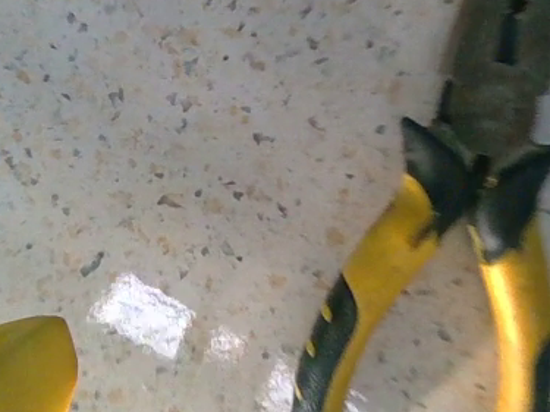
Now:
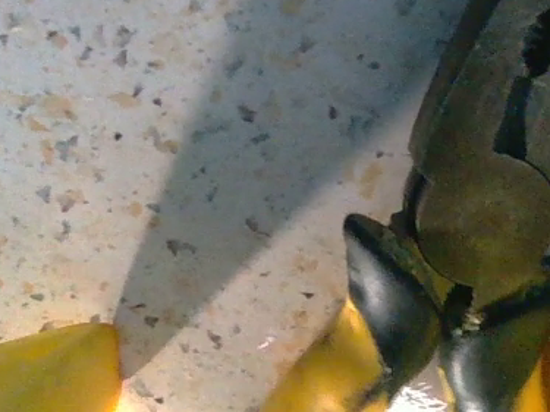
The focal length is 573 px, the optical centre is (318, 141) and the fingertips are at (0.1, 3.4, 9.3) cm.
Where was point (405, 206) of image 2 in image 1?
[439, 103]
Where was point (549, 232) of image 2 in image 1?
[533, 117]
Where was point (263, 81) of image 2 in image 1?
[323, 21]
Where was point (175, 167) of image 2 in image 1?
[262, 80]
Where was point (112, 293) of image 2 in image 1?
[211, 173]
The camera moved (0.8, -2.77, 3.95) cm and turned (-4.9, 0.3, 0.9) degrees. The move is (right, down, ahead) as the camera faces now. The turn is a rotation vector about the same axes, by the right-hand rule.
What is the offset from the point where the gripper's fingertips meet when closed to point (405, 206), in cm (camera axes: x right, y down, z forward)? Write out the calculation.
Same point in image 1: (439, 103)
Lens distortion: small
Corrected for the turn = (439, 103) rotated by (4.9, -0.3, -0.9) degrees = (436, 52)
Disparity in y = 52 - 206 = -154 px
Pixels from centre = 52 - 141 = -89 px
Depth = (focal length · move down - pixels from centre · move ahead) / disparity = (573 · (-2.77) - (-89) · 3.95) / (-154) = (-1587.21 - (-351.55)) / (-154) = -1235.66 / (-154) = 8.0 cm
Right of the camera = (x - centre x) · depth / focal length = (405 - 318) · 8.0 / 573 = 1.2 cm
Down from the camera = (y - centre y) · depth / focal length = (206 - 141) · 8.0 / 573 = 0.9 cm
Offset = (right, down, depth) - fingertips = (1.2, 0.9, 8.0) - (0.1, 3.4, 9.3) = (1.1, -2.5, -1.3) cm
Would closing now pinch that exact spot? no
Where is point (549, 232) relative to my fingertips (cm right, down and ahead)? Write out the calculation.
Same point in image 1: (533, 117)
Lens distortion: small
Corrected for the turn = (533, 117) rotated by (4.9, -0.3, -0.9) degrees = (530, 64)
Disparity in y = 64 - 232 = -168 px
Pixels from centre = 64 - 141 = -77 px
Depth = (focal length · move down - pixels from centre · move ahead) / disparity = (573 · (-2.77) - (-77) · 3.95) / (-168) = (-1587.21 - (-304.15)) / (-168) = -1283.06 / (-168) = 7.6 cm
Right of the camera = (x - centre x) · depth / focal length = (549 - 318) · 7.6 / 573 = 3.1 cm
Down from the camera = (y - centre y) · depth / focal length = (232 - 141) · 7.6 / 573 = 1.2 cm
Offset = (right, down, depth) - fingertips = (3.1, 1.2, 7.6) - (0.1, 3.4, 9.3) = (3.0, -2.2, -1.7) cm
Would closing now pinch that exact spot? no
